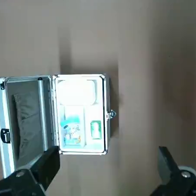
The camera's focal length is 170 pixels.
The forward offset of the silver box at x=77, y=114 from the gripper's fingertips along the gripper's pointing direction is 38 centimeters.
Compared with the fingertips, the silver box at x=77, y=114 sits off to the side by 13 centimeters left.
